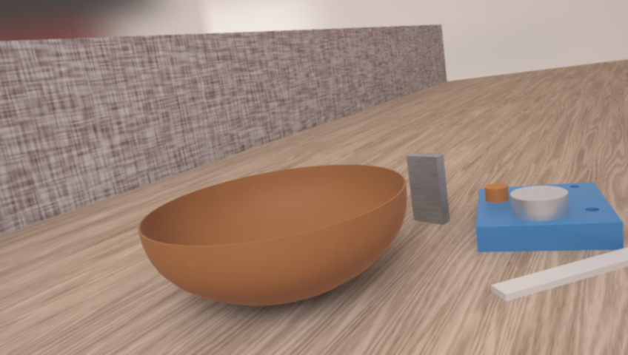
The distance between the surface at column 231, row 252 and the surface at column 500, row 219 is 18.4 centimetres.
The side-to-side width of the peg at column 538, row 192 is 3.4 centimetres.
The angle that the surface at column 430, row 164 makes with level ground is 90°.
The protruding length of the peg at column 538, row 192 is 1.3 centimetres.
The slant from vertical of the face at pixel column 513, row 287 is 90°.
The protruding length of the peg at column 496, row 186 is 1.0 centimetres.
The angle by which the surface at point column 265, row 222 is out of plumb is 48°.
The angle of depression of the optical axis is 12°.
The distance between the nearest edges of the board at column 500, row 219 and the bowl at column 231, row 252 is 4.9 centimetres.
